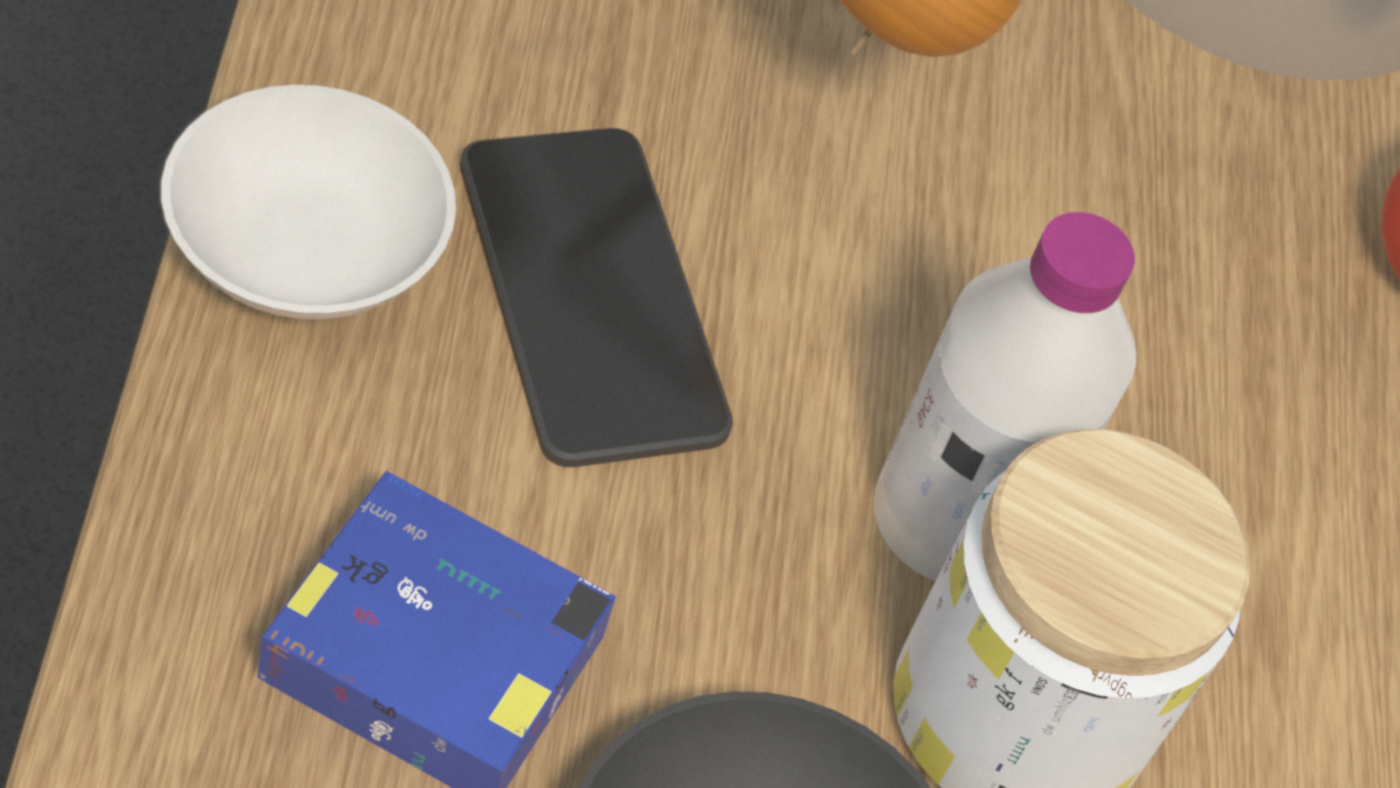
Estimate the camera's range to the bowl seen at x=308, y=201. Reply in plain English.
Answer: 0.955 m from the camera.
From the bottle seen at x=1009, y=381, how far is the box seen at x=435, y=637? Reply in plain English.
Answer: Around 0.199 m, point to point.
distance from camera to the box seen at x=435, y=637? Reply in plain English.
Answer: Approximately 0.833 m.
Now find how far the spot at pixel x=1116, y=417 is from the jar seen at x=1072, y=617. Reply in plain English.
Answer: I'd say 0.208 m.
